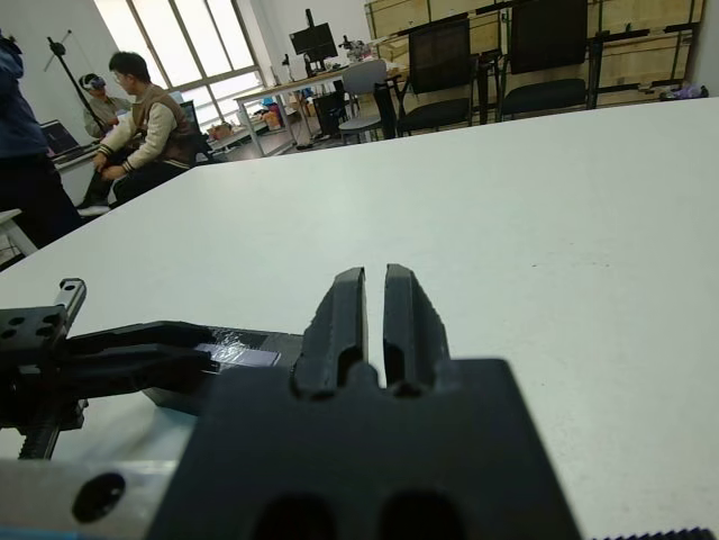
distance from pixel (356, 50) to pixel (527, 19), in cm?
188.3
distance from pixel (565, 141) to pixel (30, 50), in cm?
389.1
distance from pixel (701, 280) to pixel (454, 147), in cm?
36.7
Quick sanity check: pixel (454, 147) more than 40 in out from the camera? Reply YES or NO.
NO
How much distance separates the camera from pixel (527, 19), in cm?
188.2
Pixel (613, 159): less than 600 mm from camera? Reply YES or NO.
YES
